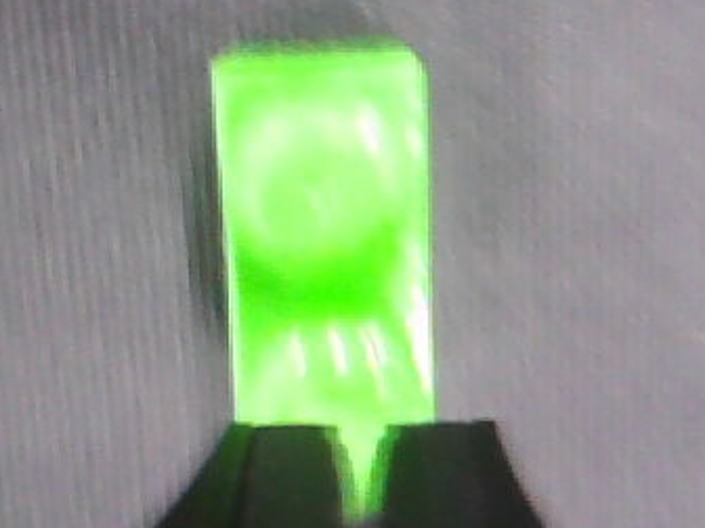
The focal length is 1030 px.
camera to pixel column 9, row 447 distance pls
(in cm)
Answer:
20.0 centimeters.
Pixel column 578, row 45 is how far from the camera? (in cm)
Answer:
17.7 centimeters.
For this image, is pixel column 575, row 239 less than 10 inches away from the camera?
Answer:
Yes.
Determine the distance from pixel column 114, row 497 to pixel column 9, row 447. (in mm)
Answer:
22 millimeters.
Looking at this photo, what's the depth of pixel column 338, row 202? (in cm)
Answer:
15.2 centimeters.
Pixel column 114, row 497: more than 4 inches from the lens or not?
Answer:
Yes.
